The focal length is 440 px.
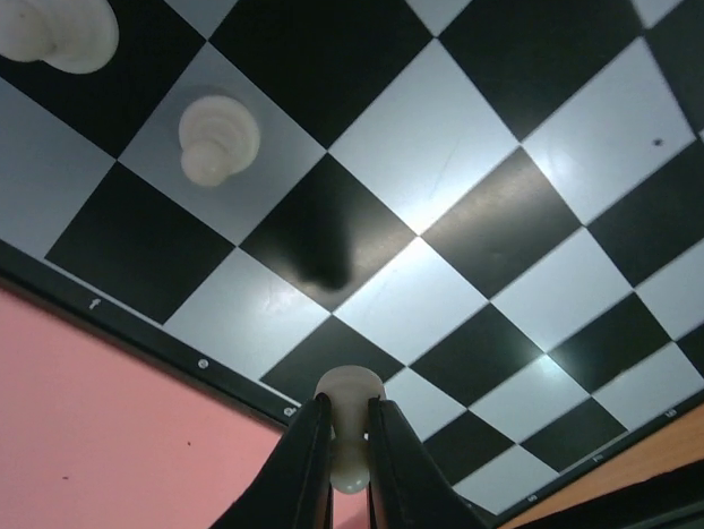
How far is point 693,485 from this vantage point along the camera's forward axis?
0.24m

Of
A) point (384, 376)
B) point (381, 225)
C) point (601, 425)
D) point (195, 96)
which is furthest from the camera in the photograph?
point (601, 425)

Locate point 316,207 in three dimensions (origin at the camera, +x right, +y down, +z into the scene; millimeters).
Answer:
(-8, -13, 104)

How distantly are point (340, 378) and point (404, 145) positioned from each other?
0.05 meters

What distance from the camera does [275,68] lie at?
8.8 cm

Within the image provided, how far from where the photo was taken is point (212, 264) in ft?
0.35

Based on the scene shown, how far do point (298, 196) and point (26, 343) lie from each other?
9.5 cm

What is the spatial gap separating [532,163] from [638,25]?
34mm

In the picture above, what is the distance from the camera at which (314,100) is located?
9.2 centimetres

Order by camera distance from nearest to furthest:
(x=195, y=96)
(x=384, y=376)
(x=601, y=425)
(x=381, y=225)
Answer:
(x=195, y=96)
(x=381, y=225)
(x=384, y=376)
(x=601, y=425)

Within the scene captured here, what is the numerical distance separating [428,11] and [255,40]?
0.112ft

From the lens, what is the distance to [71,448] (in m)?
0.15

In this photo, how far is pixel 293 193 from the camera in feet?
0.33

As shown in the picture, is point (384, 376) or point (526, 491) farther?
point (526, 491)

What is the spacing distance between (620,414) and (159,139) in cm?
17.5

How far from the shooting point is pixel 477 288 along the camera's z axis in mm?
122

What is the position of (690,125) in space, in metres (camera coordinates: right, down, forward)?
(0.081, -0.033, 0.105)

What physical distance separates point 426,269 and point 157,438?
114 millimetres

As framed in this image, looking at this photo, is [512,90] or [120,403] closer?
[512,90]

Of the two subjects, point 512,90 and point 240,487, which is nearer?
point 512,90

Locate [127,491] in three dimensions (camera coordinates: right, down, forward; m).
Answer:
(-0.087, 0.088, 0.168)

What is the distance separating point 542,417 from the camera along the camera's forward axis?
156 mm

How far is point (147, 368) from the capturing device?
13.7 centimetres
